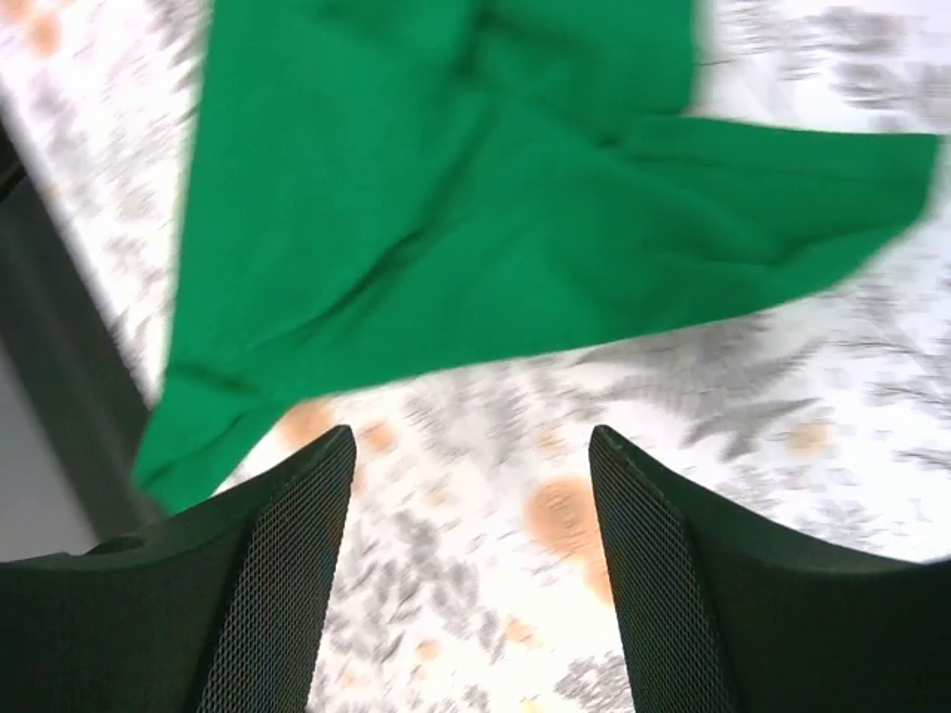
**Locate the green cloth with one point.**
(446, 193)

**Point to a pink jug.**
I don't see a pink jug.

